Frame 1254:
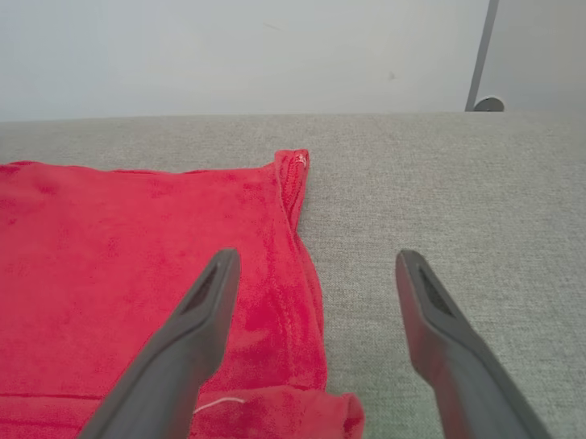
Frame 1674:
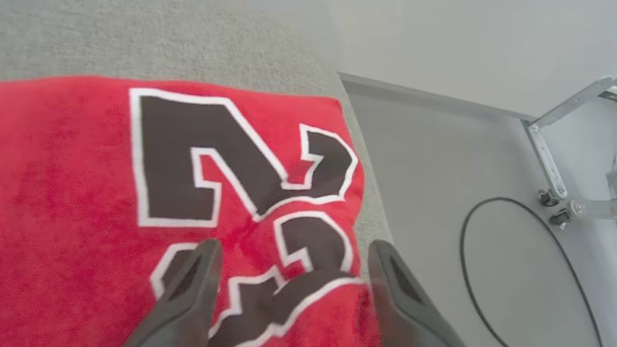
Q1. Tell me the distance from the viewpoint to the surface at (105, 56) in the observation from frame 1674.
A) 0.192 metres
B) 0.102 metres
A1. A

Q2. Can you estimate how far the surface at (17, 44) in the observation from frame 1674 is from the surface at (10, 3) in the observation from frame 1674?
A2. 0.028 metres

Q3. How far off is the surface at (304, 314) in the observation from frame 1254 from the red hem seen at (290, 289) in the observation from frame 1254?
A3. 0.014 metres

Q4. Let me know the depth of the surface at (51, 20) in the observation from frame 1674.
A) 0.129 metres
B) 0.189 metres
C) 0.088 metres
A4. B

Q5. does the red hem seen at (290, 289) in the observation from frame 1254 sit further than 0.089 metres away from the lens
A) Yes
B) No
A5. A

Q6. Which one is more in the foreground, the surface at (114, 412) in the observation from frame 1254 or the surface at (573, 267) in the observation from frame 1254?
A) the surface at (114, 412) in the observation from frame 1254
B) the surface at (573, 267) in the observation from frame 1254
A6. A

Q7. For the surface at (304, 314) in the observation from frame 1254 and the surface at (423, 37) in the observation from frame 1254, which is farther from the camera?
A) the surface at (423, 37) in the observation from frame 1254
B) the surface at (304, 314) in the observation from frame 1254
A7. A

